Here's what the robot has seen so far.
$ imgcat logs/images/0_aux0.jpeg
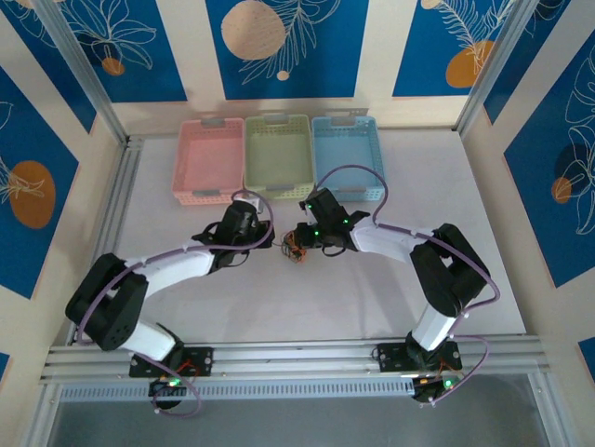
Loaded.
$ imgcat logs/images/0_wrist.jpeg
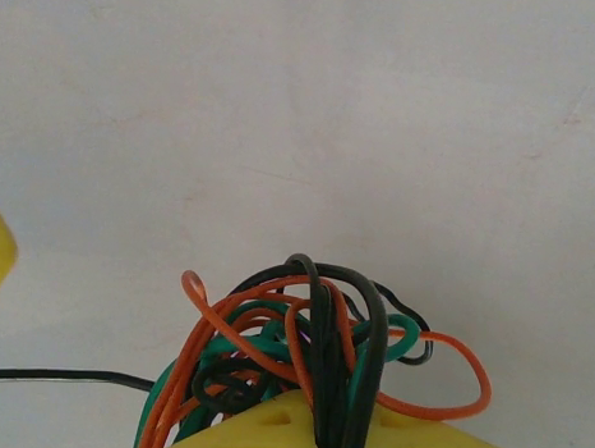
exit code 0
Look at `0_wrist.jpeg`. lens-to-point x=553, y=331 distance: 12 cm.
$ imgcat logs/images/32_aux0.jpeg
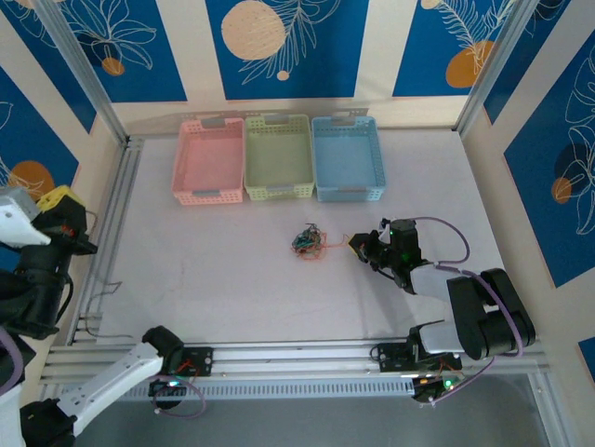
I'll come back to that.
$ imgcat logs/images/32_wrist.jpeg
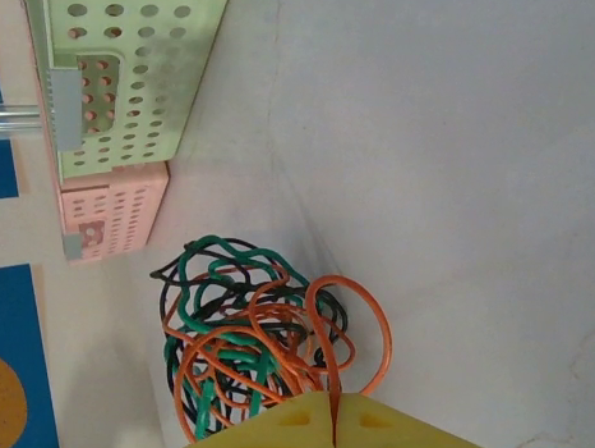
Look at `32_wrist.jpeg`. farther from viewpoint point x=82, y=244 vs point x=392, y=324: Point x=82, y=244.
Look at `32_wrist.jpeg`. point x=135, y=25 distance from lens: 24 cm.
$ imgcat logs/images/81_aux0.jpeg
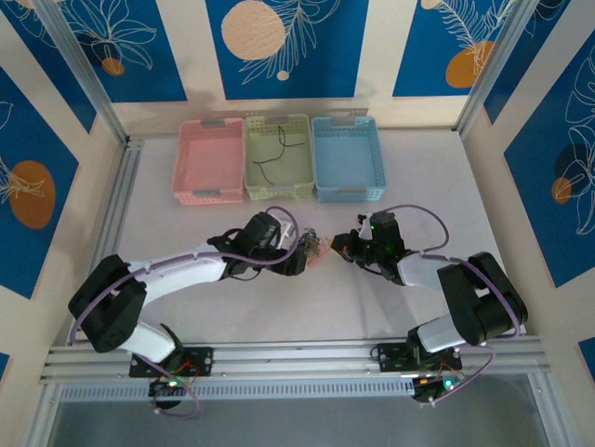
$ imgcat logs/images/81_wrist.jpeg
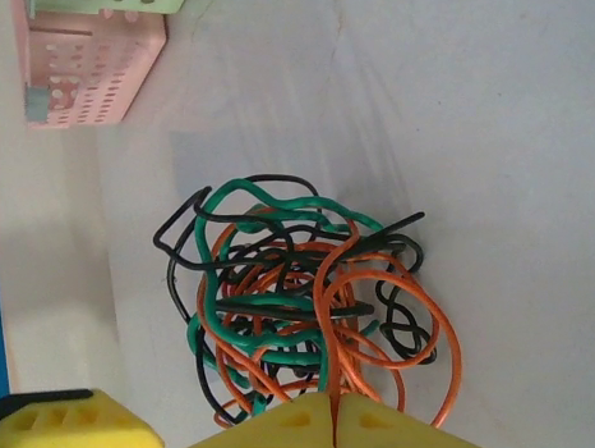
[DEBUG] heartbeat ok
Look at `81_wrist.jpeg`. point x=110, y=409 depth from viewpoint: 21 cm.
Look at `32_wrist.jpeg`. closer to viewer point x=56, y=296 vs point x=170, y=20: Point x=170, y=20.
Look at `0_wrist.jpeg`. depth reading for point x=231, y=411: 9 cm.
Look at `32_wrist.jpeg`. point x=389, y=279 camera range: 16 cm.
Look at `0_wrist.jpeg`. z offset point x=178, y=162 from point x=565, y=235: 7 cm.
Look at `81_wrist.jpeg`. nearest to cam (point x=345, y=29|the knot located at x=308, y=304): The knot located at x=308, y=304.
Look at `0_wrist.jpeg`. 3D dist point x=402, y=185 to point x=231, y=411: 8 cm.
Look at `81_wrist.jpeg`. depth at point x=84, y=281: 73 cm.
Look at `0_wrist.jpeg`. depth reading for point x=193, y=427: 10 cm.
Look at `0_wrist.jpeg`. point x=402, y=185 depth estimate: 14 cm.
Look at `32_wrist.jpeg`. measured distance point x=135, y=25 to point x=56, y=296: 64 cm.
